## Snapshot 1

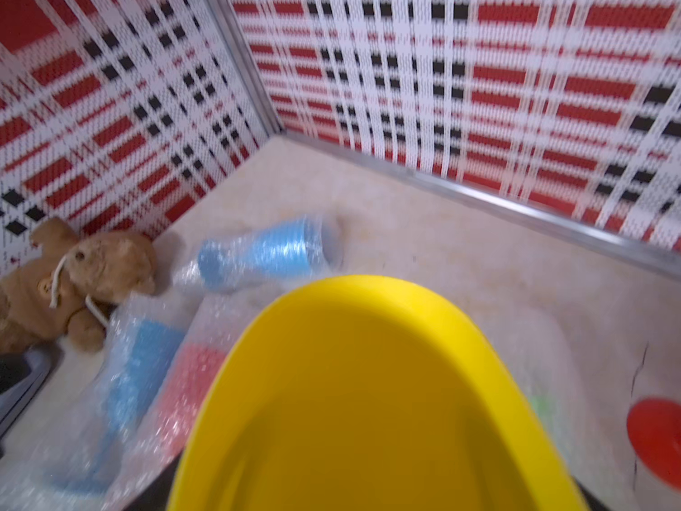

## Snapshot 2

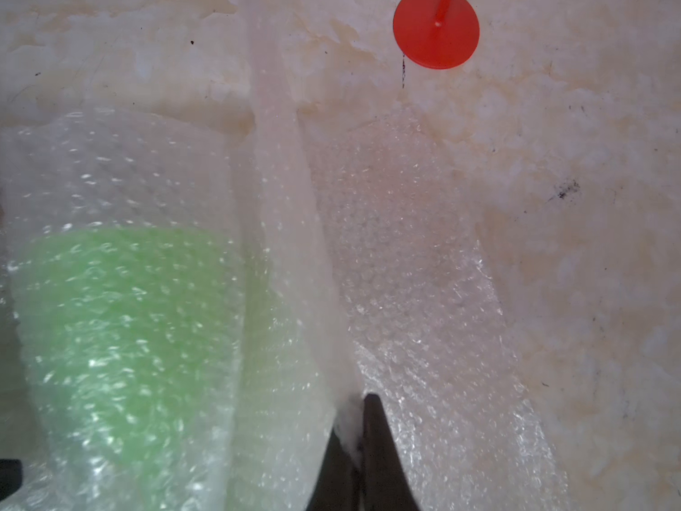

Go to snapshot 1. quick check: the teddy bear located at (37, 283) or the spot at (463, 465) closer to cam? Out of the teddy bear located at (37, 283) and the spot at (463, 465), closest to the camera is the spot at (463, 465).
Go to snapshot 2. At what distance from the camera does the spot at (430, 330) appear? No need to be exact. The spot at (430, 330) lies at roughly 22 centimeters from the camera.
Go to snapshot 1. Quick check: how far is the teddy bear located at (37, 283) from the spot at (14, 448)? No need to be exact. The actual distance between the teddy bear located at (37, 283) and the spot at (14, 448) is close to 21 centimeters.
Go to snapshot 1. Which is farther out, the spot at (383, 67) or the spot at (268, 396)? Of the pair the spot at (383, 67) and the spot at (268, 396), the one farther out is the spot at (383, 67).
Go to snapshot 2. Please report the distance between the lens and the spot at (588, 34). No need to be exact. The spot at (588, 34) has a depth from the camera of 26 centimeters.
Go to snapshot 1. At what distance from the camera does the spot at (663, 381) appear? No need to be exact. Seen from the camera, the spot at (663, 381) lies at a depth of 31 centimeters.
